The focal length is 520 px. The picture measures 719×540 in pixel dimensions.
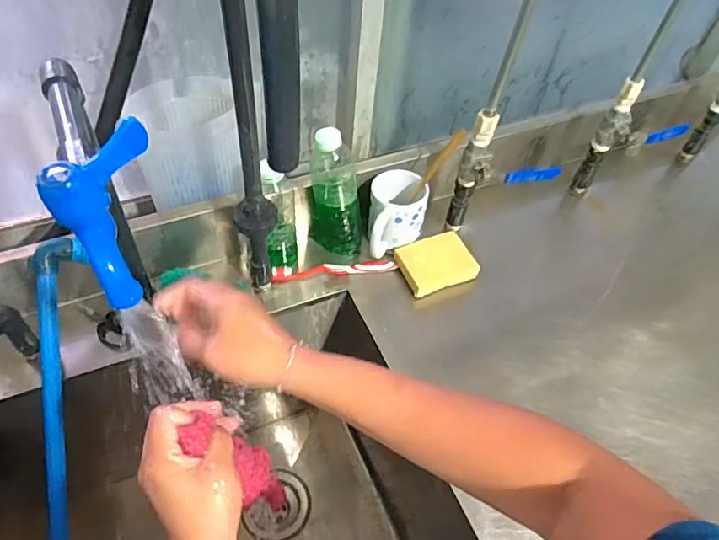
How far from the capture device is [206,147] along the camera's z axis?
615 millimetres

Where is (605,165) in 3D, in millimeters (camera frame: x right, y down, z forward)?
(489, -208, 1057)

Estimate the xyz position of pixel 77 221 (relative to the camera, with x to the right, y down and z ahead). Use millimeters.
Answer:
(-159, -27, 282)

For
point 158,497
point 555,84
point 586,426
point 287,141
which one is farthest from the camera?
point 555,84

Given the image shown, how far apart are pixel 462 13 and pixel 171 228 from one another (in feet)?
1.685

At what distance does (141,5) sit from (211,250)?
0.324m

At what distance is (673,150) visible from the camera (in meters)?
0.968

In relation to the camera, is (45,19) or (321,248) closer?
(45,19)

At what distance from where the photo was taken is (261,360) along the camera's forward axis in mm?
392

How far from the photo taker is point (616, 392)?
67.2cm

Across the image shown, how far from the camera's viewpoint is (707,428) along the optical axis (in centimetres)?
64.7

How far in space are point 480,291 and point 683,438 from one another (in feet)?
1.065

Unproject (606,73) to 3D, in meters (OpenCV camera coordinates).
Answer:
(0.441, -0.352, 0.950)

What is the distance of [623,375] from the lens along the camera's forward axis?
0.687m

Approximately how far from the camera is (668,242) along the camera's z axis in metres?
1.003

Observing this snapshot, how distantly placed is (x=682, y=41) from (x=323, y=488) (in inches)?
40.62

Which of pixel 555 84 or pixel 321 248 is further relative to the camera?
pixel 555 84

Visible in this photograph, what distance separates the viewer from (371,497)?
89.1 centimetres

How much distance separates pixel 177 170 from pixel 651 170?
2.826 feet

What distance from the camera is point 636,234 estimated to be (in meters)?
1.033

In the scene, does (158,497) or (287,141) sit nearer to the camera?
(287,141)

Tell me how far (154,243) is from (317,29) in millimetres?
366

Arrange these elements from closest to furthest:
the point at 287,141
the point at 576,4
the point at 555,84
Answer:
the point at 287,141 < the point at 576,4 < the point at 555,84
